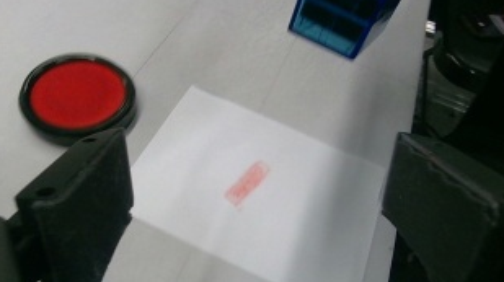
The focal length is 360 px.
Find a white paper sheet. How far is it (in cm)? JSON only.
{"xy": [250, 189], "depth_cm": 21.7}
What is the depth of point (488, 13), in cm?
78.6
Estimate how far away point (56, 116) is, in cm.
21.0
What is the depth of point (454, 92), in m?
1.266
